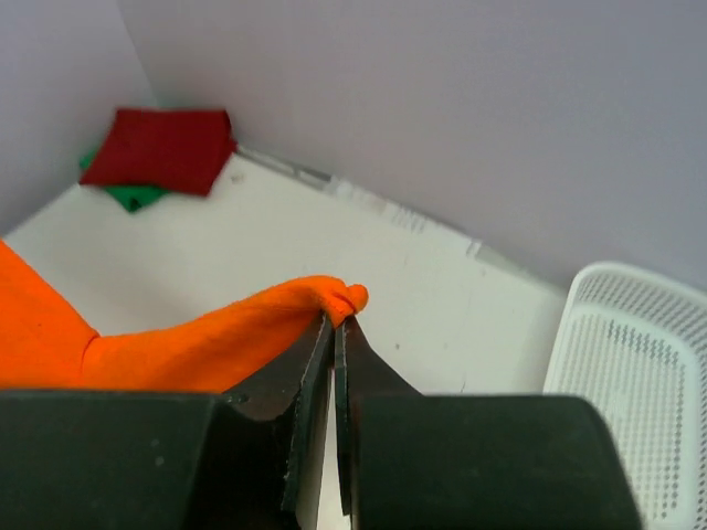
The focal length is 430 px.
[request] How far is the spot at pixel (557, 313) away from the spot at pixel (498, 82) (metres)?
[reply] 0.367 metres
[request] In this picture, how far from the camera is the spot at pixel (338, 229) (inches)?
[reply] 31.2 inches
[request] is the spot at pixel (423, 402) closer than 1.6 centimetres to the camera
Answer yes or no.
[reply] no
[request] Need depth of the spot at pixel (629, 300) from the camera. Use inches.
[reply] 26.0 inches
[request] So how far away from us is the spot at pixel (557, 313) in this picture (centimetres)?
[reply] 69.3 centimetres
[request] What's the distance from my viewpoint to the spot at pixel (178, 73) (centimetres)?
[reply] 88.0 centimetres
